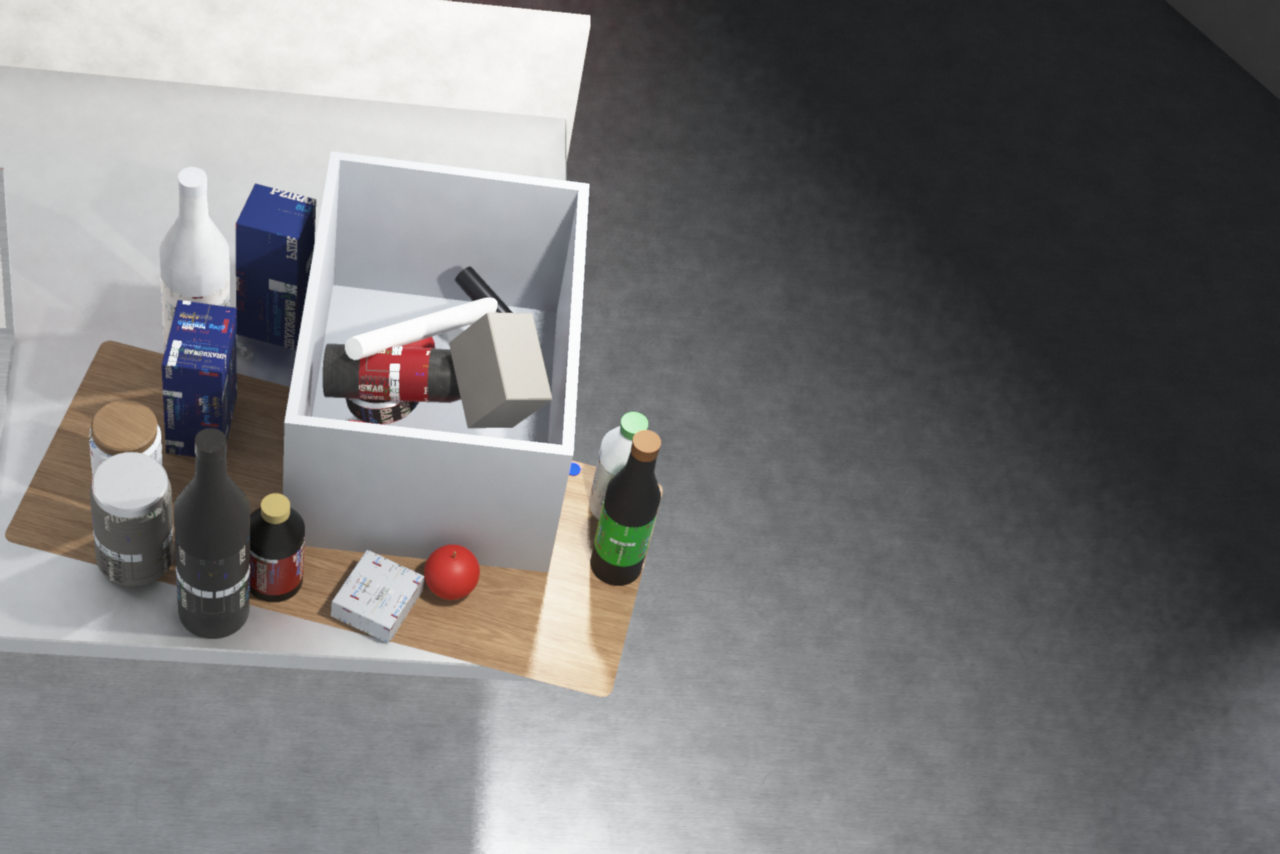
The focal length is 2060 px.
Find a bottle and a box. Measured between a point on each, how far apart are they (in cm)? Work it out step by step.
Bottle: at (276, 550), depth ≈ 216.7 cm
Box: at (377, 596), depth ≈ 223.1 cm
Difference in the image plane ≈ 11.2 cm
Depth difference = 223.1 - 216.7 = 6.4 cm
Total distance = √(difference in the image plane² + depth difference²) = √(11.2² + 6.4²) = 12.9 cm
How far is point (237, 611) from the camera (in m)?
2.184
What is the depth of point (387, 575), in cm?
225.0
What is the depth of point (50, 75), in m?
2.684
